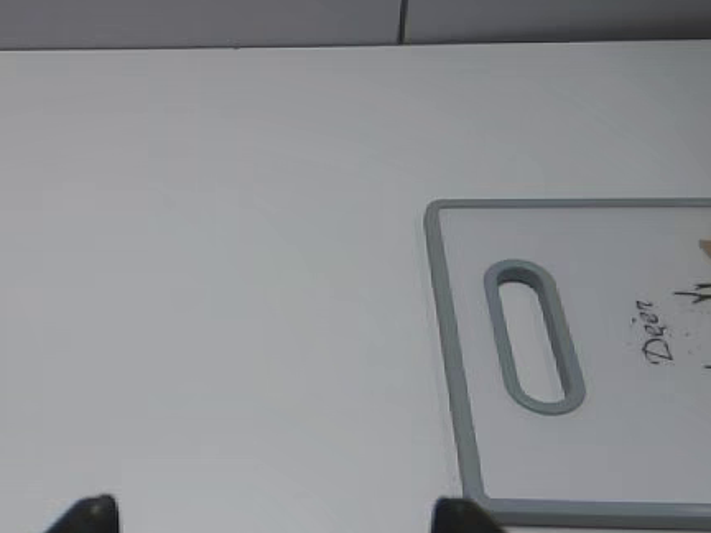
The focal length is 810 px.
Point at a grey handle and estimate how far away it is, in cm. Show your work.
Position in the image: (522, 272)
Endpoints: (496, 346), (567, 329)
Span in pixels = √((567 − 496)² + (346 − 329)²) = 73 px
True span ≈ 4.0 cm
Depth = focal length × true span / span in pixels = 810 × 4.0 / 73 = 44.4 cm
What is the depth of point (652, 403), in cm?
41.0
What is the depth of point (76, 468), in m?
0.407
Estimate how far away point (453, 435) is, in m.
0.411
